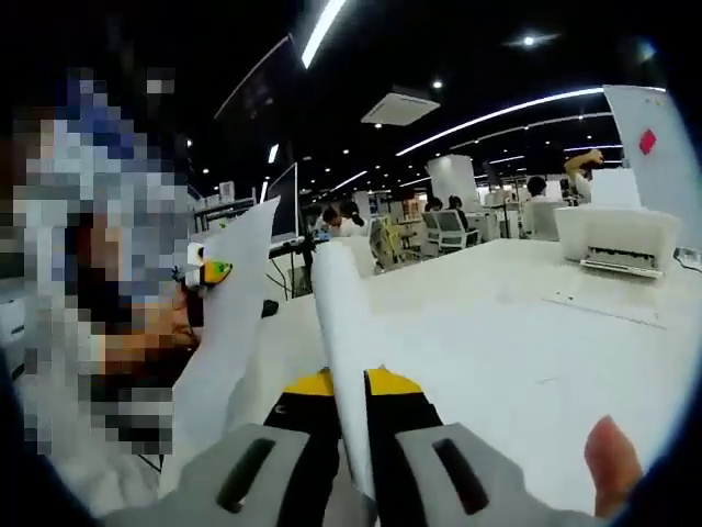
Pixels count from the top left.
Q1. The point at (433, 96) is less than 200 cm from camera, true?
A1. no

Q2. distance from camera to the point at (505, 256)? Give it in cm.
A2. 61.5

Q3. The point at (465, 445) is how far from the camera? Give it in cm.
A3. 4.7

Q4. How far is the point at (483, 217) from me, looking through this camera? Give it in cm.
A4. 295.6

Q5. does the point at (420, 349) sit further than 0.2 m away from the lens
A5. yes

